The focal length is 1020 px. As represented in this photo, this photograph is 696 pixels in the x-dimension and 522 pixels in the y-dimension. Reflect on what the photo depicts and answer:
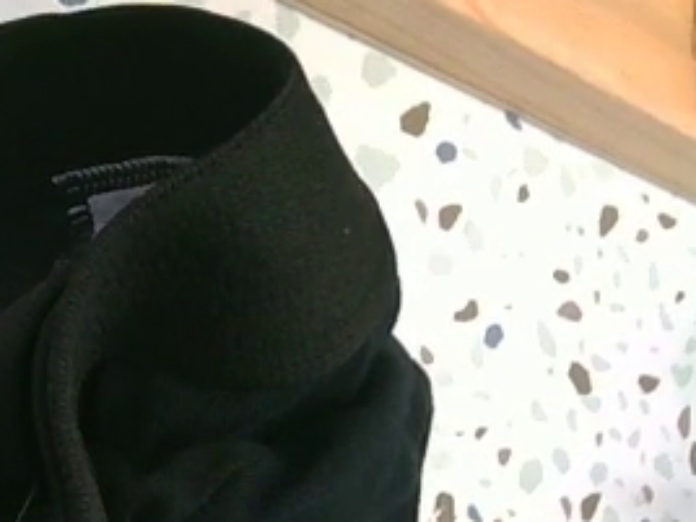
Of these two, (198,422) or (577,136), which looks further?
(577,136)

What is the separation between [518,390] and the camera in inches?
22.06

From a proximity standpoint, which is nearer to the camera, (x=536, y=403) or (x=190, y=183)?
(x=190, y=183)

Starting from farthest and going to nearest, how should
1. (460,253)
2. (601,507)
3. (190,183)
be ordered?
1. (601,507)
2. (460,253)
3. (190,183)

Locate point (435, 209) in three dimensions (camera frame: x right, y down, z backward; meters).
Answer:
(0.044, -0.027, -0.545)

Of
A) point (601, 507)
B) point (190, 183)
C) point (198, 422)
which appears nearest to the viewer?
point (190, 183)

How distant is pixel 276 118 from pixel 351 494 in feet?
0.189

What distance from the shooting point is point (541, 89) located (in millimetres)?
571

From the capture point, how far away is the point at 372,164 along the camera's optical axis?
522mm

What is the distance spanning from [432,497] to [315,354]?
412mm

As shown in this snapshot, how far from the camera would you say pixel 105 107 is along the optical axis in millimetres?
125

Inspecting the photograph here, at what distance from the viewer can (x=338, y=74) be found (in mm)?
519

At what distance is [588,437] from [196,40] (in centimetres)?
51.6

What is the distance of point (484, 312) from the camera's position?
1.820 feet

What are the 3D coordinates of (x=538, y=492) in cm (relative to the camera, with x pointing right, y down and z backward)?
(10.1, 12.4, -55.7)

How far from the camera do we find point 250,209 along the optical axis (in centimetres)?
9.9

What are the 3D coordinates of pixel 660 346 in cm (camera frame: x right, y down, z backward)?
(18.8, 5.3, -65.0)

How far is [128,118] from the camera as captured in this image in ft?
0.415

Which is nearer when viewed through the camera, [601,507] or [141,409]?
[141,409]

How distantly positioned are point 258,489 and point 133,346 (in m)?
0.031

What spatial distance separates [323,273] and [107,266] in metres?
0.026

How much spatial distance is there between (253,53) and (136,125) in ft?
0.075

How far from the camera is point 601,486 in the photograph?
59.1 cm
